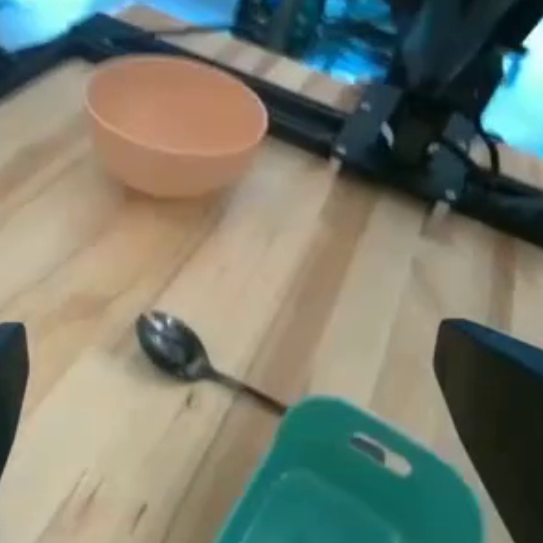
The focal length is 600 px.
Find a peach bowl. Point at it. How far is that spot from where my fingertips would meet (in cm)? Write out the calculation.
Where the fingertips would meet: at (243, 349), depth ≈ 11.0 cm
Peach bowl: at (175, 126), depth ≈ 54.3 cm
Forward = object depth − fingertip depth = 54.3 − 11.0 = 43.3 cm
Right of the fingertips ≈ -2.1 cm
Down from the fingertips ≈ -12.7 cm
Total distance = √(forward² + right² + down²) = √(43.3² + (-2.1)² + (-12.7)²) = 45.2 cm
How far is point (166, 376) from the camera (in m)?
0.373
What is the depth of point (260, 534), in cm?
30.7
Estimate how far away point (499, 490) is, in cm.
9.0
